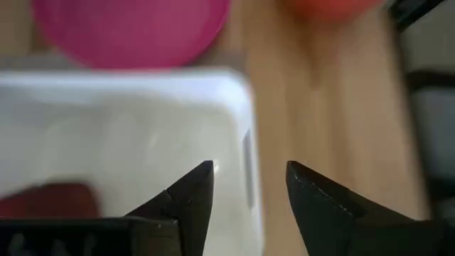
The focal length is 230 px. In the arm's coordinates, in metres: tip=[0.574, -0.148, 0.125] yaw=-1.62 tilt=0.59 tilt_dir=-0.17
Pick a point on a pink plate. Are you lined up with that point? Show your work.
Pink plate: at (116, 34)
Going straight down, the gripper lands at: (230, 177)
Error right in the image: about -0.120 m
Error up in the image: about 0.144 m
Image right, in the arm's axes = (cos(yaw), sin(yaw)) = (cos(-1.62), sin(-1.62)) = (-0.049, -0.999)
Image up, in the arm's axes = (-sin(yaw), cos(yaw)) = (0.999, -0.049)
Move = error right * image right + error up * image up = -0.120 * (-0.049, -0.999) + 0.144 * (0.999, -0.049) = (0.150, 0.113) m
Goal = tip + move = (0.574, -0.148) + (0.150, 0.113) = (0.724, -0.035) m
Length of the move = sqrt(0.150^2 + 0.113^2) = 0.188 m
Lined up (within 0.02 m)? 0.188 >= 0.02, so no
